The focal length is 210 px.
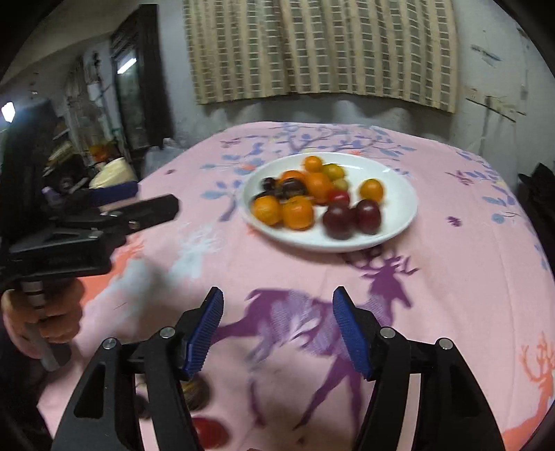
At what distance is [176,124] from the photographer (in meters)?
1.390

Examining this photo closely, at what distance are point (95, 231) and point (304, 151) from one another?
0.448m

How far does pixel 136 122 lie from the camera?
1243 mm

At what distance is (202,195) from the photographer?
37.4 centimetres

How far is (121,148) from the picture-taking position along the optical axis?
5.104 feet

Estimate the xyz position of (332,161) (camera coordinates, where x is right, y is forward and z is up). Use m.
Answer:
(0.102, 0.378, 0.141)

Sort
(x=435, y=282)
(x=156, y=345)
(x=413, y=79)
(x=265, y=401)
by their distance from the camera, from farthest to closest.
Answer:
(x=413, y=79) > (x=435, y=282) > (x=265, y=401) > (x=156, y=345)

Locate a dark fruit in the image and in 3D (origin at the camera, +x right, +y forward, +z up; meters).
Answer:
[196, 392], at (-0.066, 0.128, -0.124)

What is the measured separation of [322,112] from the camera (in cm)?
95.2

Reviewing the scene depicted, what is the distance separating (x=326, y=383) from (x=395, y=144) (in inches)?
22.15

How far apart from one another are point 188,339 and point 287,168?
1.143ft

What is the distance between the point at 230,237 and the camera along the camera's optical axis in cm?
27.7

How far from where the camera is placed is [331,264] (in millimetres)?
227

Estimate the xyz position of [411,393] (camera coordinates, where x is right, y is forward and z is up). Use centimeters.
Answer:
(10.8, 11.2, -12.7)

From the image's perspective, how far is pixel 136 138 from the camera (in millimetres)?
1353

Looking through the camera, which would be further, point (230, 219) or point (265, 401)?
point (230, 219)

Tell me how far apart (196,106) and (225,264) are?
144.5 centimetres

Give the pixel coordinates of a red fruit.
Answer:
[210,432]

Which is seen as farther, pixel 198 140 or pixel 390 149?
pixel 198 140
